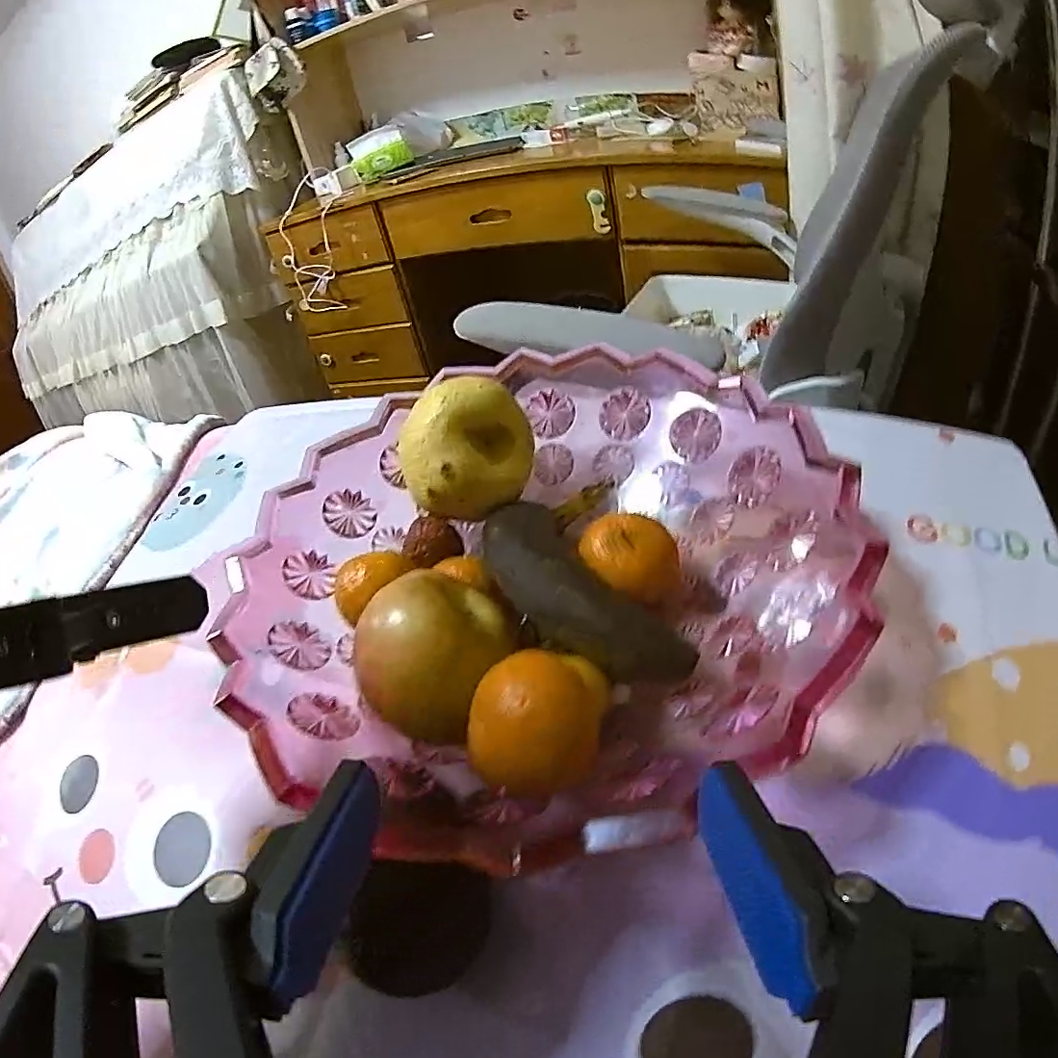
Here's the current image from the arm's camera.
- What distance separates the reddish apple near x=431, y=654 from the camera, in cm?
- 19.2 cm
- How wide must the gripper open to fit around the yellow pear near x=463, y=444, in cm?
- 6.7 cm
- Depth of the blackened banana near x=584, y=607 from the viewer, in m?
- 0.216 m
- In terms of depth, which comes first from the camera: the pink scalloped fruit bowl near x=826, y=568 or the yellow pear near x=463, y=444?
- The pink scalloped fruit bowl
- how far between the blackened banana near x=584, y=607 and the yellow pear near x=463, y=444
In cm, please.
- 10.1 cm
